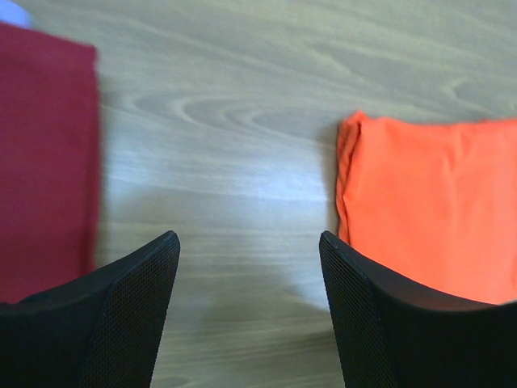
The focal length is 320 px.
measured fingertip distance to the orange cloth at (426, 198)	223 millimeters.
